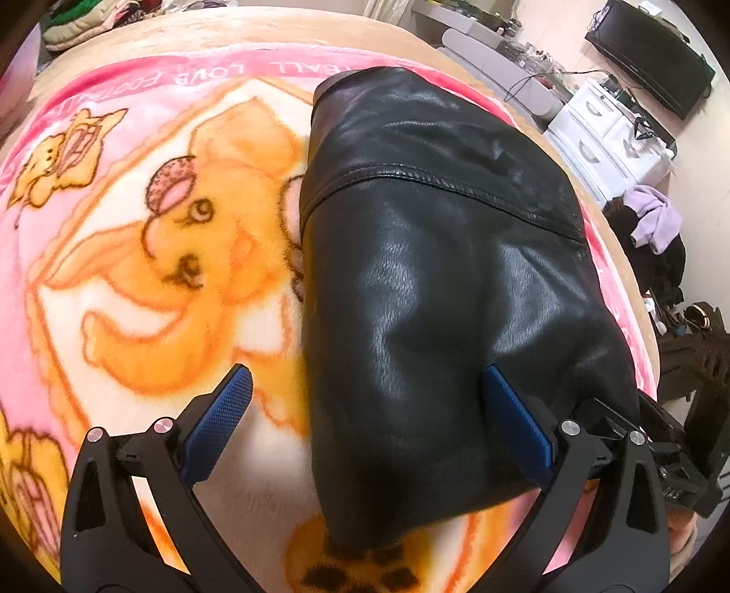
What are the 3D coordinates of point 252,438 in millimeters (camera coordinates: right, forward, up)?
(-59, 126, -78)

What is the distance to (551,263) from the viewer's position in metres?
0.127

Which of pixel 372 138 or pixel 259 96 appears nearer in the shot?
pixel 372 138

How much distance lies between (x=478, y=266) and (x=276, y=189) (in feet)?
0.560

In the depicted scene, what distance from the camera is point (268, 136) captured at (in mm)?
241

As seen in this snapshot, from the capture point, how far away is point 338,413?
3.68 inches

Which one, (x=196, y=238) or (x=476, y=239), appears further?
(x=196, y=238)

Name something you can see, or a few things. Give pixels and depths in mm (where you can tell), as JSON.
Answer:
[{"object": "black monitor", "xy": [652, 68]}, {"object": "black leather jacket", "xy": [433, 283], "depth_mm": 104}]

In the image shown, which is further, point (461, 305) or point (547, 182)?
point (547, 182)

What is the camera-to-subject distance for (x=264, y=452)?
12.4cm

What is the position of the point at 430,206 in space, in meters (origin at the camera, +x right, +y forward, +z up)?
(0.029, 0.117, 0.037)

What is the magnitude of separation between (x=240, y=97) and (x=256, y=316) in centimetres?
29.2

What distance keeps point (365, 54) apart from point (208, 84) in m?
0.351

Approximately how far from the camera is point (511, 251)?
0.123 m

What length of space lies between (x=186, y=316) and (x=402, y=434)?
13.7cm

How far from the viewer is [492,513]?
0.439 ft

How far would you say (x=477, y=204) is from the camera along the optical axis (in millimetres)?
126

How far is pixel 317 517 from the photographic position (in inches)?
4.45
